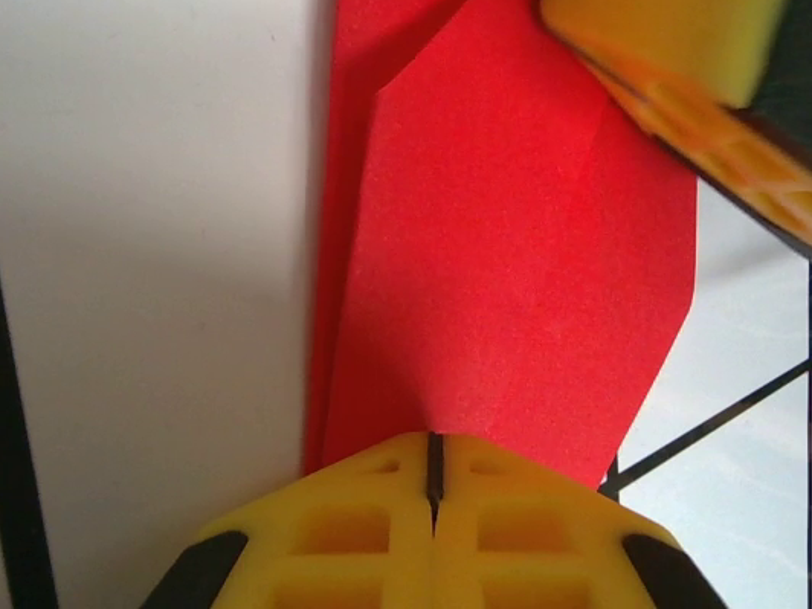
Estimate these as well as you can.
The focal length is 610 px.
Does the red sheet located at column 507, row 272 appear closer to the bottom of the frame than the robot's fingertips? No.
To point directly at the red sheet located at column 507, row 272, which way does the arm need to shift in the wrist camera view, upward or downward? Move up in the image.
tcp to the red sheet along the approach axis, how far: 0.8 in ahead.
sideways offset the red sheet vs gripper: Just about 0.5 in to the right.
